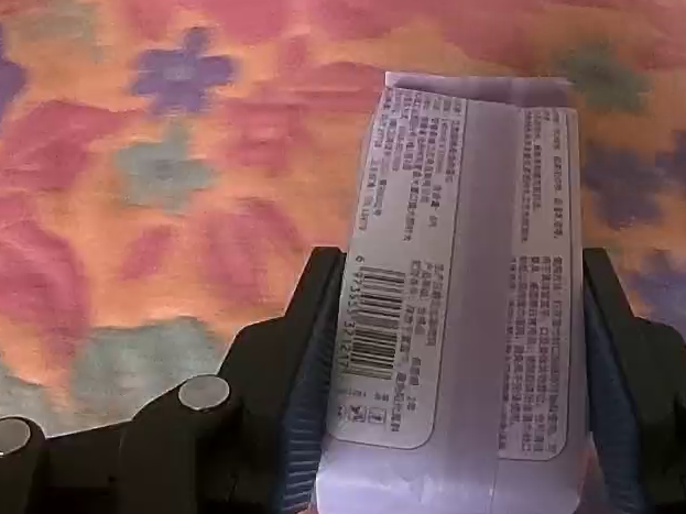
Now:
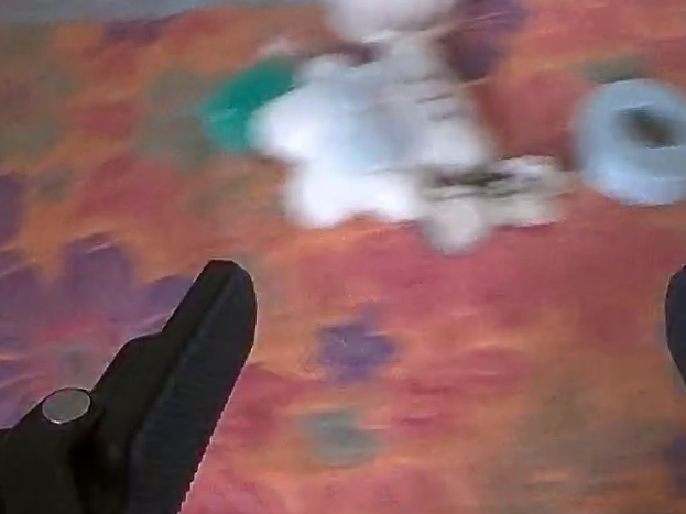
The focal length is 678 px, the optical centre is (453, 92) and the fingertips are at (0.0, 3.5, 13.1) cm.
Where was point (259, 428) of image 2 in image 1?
[64, 169]
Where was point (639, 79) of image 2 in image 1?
out of view
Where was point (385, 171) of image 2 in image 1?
out of view
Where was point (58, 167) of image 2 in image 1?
out of view
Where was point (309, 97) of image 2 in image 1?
out of view
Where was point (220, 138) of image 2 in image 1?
out of view
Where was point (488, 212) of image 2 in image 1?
out of view
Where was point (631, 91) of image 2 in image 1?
out of view
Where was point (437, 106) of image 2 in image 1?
out of view
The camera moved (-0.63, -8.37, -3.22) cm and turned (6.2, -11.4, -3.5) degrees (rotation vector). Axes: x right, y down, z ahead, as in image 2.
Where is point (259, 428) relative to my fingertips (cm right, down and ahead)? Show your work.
In image 1: (64, 169)
Lens distortion: too large to triangulate
Depth by eye ≈ 21.0 cm
Right of the camera ≈ -6.8 cm
Down from the camera ≈ 11.8 cm
From the fingertips = (right, down, depth) - fingertips = (-6.8, 11.8, 21.0) - (0.0, 3.5, 13.1) = (-6.8, 8.3, 7.9) cm
Is that point where the fingertips would close? no
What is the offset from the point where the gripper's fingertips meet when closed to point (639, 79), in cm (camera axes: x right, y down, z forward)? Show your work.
In image 1: out of view, so can't triangulate
Depth by eye ≈ 36.6 cm
Right of the camera ≈ 10.3 cm
Down from the camera ≈ -0.7 cm
From the fingertips = (right, down, depth) - fingertips = (10.3, -0.7, 36.6) - (0.0, 3.5, 13.1) = (10.3, -4.2, 23.5) cm
Is that point where the fingertips would close? no
